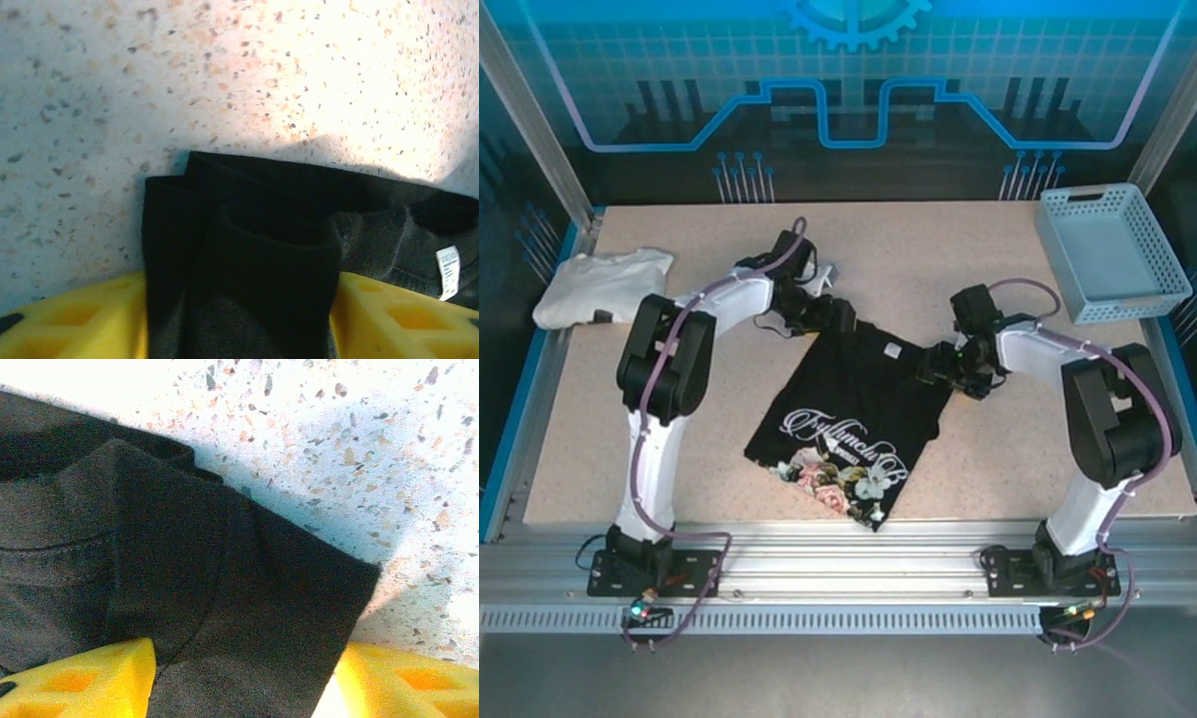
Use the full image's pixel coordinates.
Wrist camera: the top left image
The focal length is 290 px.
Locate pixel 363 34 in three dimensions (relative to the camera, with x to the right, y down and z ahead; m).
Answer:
(0.056, -0.065, 0.129)

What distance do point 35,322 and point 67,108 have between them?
0.167 feet

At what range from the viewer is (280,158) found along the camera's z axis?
11.5 centimetres

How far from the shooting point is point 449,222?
181mm

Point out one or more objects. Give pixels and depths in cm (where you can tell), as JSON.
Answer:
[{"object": "white label", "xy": [447, 270]}, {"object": "t-shirt", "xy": [262, 247], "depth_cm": 7.7}]

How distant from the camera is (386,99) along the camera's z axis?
5.72 inches

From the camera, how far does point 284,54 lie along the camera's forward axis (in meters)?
0.108

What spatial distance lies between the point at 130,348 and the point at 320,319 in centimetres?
5.1

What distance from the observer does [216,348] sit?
3.20 inches

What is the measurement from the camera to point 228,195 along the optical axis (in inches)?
3.75

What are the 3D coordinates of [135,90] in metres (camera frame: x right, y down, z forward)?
(-0.030, -0.025, 0.084)

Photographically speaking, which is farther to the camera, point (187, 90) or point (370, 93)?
point (370, 93)

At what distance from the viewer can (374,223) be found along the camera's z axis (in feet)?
0.441

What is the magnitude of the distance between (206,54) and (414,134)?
131 mm

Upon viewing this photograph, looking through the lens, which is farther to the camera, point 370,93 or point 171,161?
point 370,93

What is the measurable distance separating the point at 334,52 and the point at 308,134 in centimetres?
3.7

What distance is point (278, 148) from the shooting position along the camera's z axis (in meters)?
0.114

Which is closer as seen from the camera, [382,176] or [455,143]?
[382,176]
